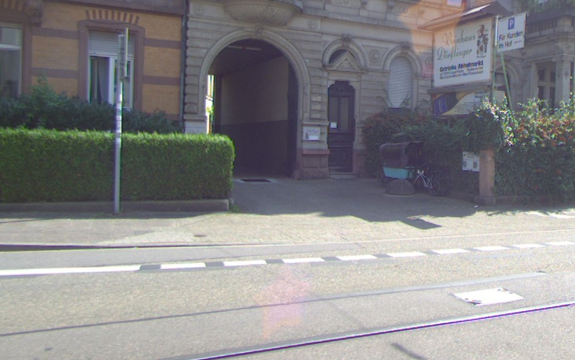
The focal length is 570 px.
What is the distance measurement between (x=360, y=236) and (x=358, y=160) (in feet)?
30.7

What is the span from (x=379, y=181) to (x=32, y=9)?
9477 millimetres

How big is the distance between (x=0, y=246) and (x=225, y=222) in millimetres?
3375

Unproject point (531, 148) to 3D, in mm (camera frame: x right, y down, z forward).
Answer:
(5928, -714, 13184)

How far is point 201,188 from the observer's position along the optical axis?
36.4 ft

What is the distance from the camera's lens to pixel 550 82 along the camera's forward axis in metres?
20.9

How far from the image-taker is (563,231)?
9.67m

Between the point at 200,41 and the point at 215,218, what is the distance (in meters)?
7.36

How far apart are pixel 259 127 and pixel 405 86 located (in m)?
6.17

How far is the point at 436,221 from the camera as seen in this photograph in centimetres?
1053

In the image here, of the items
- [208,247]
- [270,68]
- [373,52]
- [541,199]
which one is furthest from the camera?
[270,68]

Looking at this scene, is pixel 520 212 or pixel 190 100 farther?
pixel 190 100

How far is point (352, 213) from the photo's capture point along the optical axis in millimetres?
11360

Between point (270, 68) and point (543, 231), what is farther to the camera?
point (270, 68)

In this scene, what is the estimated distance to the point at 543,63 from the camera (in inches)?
817

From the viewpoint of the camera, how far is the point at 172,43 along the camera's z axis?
641 inches

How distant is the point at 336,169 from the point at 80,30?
26.2 feet

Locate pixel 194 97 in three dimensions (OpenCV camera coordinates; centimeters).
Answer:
(-252, -222, 1648)

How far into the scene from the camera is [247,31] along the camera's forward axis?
55.5 feet

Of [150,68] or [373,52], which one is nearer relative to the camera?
[150,68]

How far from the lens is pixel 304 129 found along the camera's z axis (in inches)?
692

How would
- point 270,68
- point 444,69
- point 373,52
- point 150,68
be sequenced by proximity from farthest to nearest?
point 270,68 > point 373,52 > point 150,68 > point 444,69

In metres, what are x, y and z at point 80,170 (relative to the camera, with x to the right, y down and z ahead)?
(-3.45, -0.17, 10.49)
